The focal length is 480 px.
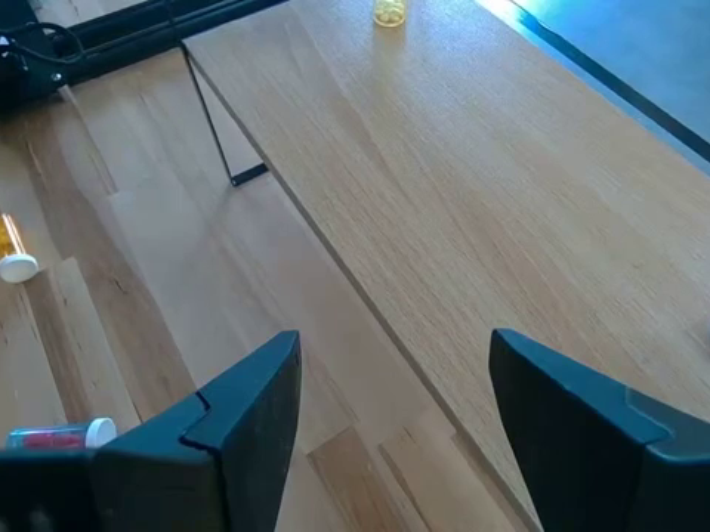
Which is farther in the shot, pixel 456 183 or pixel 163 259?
pixel 163 259

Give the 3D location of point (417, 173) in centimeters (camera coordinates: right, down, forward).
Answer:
(3.4, -5.0, 26.1)

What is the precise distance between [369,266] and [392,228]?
0.083 feet

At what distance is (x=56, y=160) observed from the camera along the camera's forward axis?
1.522 feet

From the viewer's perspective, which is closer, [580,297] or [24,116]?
[580,297]

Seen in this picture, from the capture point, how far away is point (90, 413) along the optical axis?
0.342 m

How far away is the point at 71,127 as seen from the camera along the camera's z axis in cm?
48.5

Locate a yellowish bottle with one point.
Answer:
(391,12)

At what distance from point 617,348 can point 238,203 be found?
33.0cm

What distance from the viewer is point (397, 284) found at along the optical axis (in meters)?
0.227

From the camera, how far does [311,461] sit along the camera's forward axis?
32.4 cm

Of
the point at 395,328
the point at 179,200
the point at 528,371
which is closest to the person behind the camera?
the point at 528,371

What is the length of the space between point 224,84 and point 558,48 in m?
1.924

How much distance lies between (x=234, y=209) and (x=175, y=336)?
0.126 m

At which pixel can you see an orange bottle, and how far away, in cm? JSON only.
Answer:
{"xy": [8, 243], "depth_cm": 39.1}

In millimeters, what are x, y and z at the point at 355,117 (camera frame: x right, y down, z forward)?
(1, -88, 283)

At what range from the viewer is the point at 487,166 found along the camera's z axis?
26.3 cm

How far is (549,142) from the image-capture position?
27.2 cm

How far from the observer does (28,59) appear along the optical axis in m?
0.493
